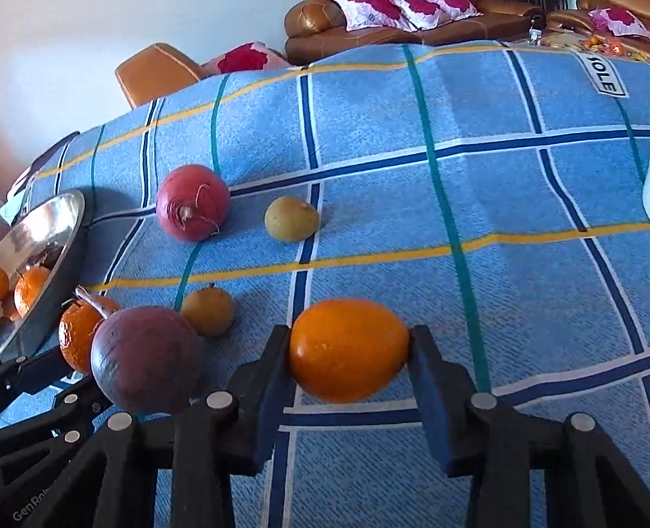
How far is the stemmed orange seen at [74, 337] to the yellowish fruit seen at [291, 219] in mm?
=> 138 mm
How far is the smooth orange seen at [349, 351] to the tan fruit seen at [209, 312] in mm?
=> 83 mm
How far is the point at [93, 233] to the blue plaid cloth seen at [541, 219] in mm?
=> 348 mm
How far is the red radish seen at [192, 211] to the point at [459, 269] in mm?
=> 152 mm
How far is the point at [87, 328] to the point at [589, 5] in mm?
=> 3787 mm
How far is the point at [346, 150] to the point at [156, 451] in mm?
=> 201 mm
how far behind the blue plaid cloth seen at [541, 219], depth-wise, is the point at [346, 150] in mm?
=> 58 mm
